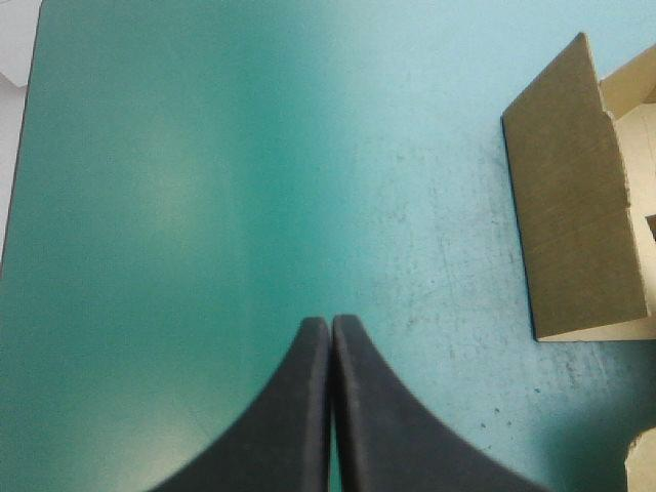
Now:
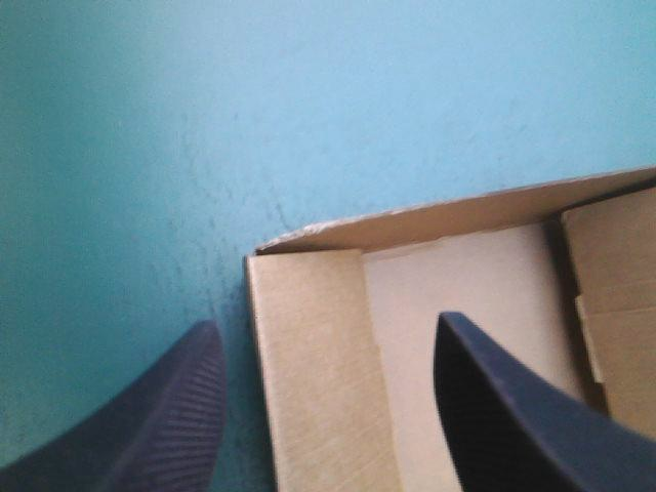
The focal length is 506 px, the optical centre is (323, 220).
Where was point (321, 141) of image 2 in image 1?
out of view
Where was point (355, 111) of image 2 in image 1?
out of view
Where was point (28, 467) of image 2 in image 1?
on the gripper
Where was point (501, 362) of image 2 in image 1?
on the gripper
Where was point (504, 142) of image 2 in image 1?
out of view
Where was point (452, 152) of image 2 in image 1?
out of view
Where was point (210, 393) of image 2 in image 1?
on the gripper
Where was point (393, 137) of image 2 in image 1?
out of view
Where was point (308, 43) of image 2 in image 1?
out of view
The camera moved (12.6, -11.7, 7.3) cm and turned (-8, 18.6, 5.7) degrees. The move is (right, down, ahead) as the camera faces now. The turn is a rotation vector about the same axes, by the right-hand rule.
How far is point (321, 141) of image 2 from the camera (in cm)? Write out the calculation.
Match in image 1: out of view, so can't triangulate
Depth by eye ~ 38.4 cm
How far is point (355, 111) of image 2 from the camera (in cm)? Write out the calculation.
Match in image 1: out of view, so can't triangulate
Depth by eye ~ 39.4 cm
